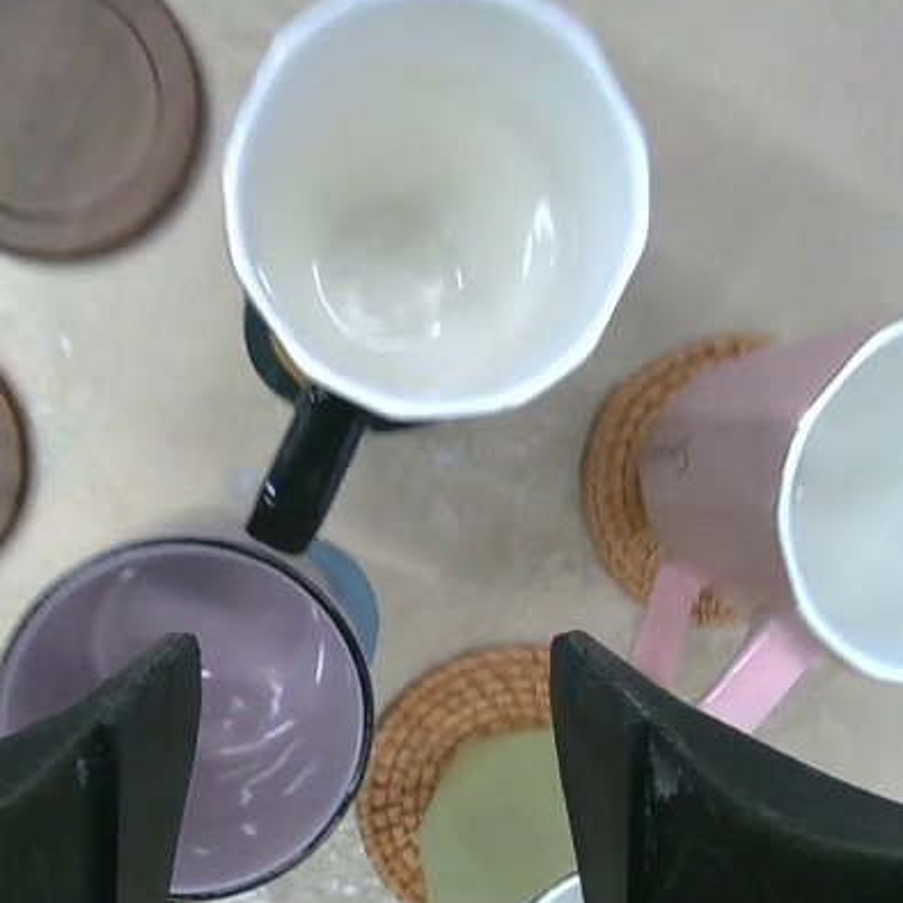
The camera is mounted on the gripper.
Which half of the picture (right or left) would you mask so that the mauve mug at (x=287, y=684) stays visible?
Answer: right
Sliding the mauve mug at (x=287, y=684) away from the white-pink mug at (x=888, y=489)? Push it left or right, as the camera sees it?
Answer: left
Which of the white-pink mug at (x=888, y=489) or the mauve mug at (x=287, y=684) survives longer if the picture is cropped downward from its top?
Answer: the mauve mug
